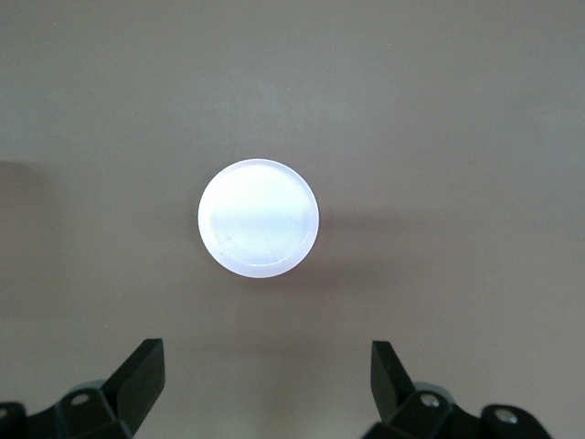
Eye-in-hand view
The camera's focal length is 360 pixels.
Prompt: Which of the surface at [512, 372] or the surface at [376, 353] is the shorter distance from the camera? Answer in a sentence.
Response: The surface at [376, 353] sits closer.

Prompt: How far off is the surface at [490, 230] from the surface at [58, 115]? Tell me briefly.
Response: ~69.7 centimeters

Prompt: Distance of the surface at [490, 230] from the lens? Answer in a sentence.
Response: The camera is 56.7 centimeters from the surface at [490, 230].

